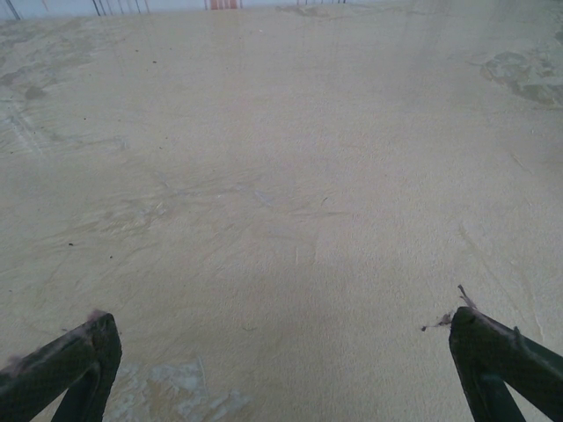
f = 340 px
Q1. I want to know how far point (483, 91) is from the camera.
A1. 26.3 cm

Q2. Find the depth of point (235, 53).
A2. 30.1 cm

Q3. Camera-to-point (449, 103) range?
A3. 25.5 cm

